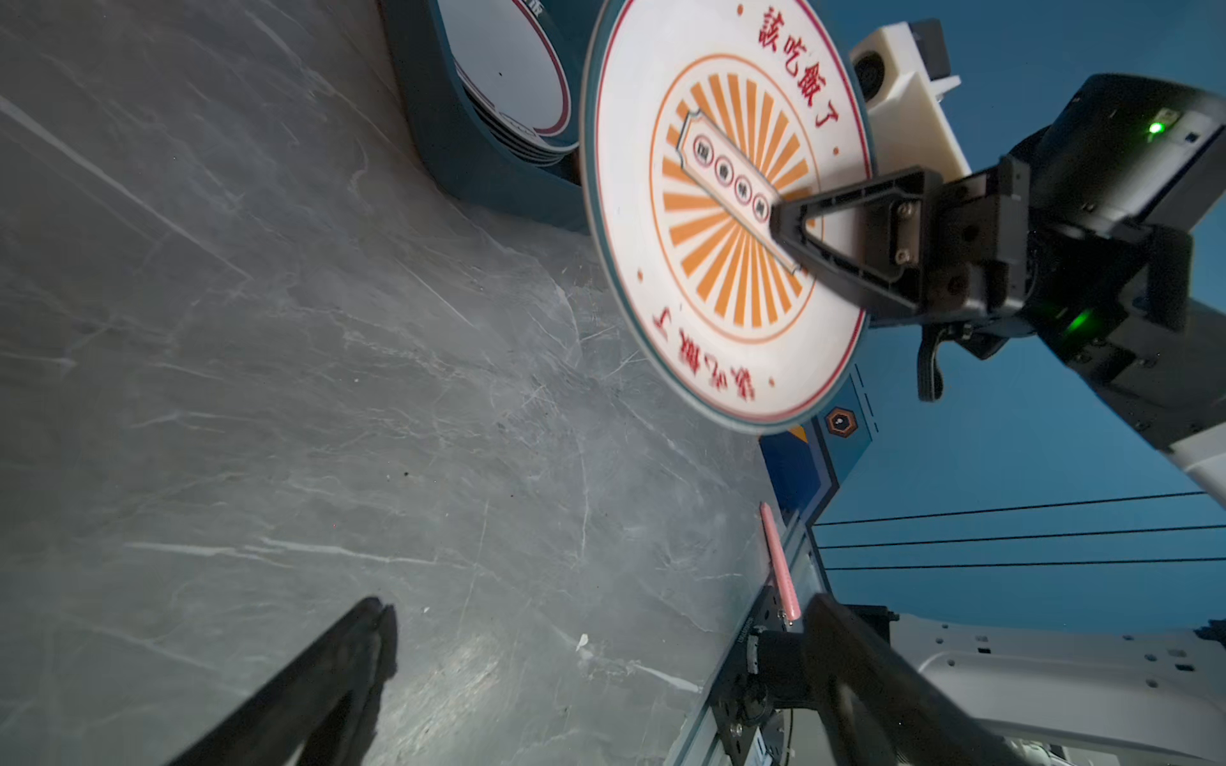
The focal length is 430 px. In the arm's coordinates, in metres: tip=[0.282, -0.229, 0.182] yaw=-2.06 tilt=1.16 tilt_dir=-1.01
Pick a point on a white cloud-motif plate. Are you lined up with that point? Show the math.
White cloud-motif plate: pixel (721, 99)
Spot straight below the gripper: (306, 613)
Offset right in the image ≈ 0.036 m
Offset up in the image ≈ 0.175 m
Image right, in the arm's axes = (cos(yaw), sin(yaw)) = (cos(-2.06), sin(-2.06)) = (-0.470, -0.883)
Image up, in the arm's axes = (-sin(yaw), cos(yaw)) = (0.883, -0.470)
Move = offset right × image right + offset up × image up = 0.036 × (-0.470, -0.883) + 0.175 × (0.883, -0.470) = (0.138, -0.114) m
Target = tip + move = (0.282, -0.229) + (0.138, -0.114) = (0.420, -0.343) m
Distance to move = √(0.138² + (-0.114)²) = 0.179 m
Lined up (within 0.02 m)? 0.179 ≥ 0.02, so no
